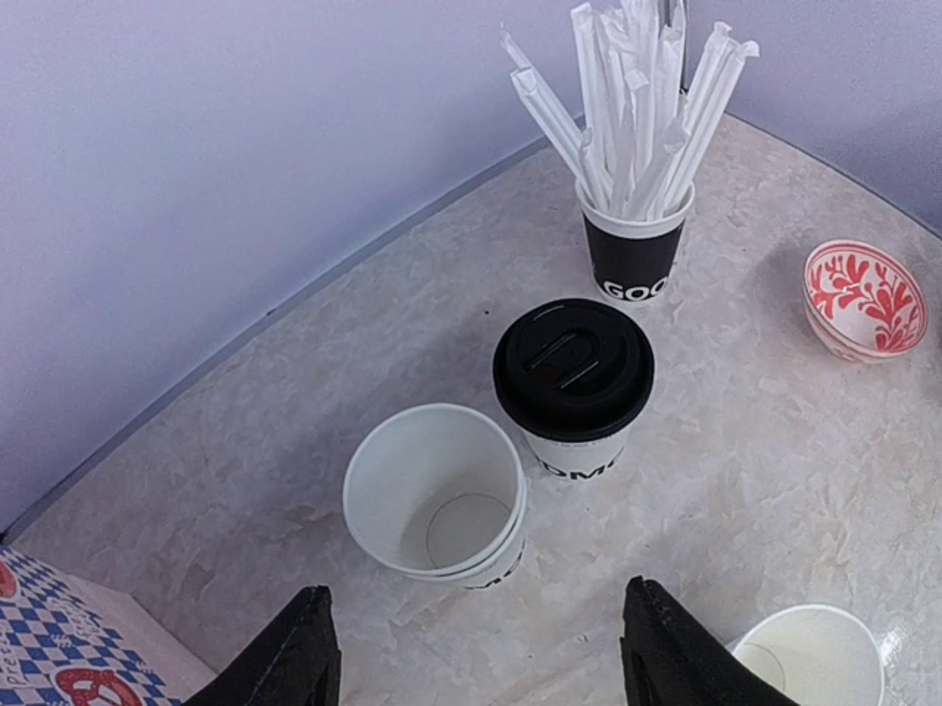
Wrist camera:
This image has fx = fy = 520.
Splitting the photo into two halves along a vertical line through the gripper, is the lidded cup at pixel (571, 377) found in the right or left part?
right

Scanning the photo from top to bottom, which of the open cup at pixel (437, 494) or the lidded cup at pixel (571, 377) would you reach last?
the open cup

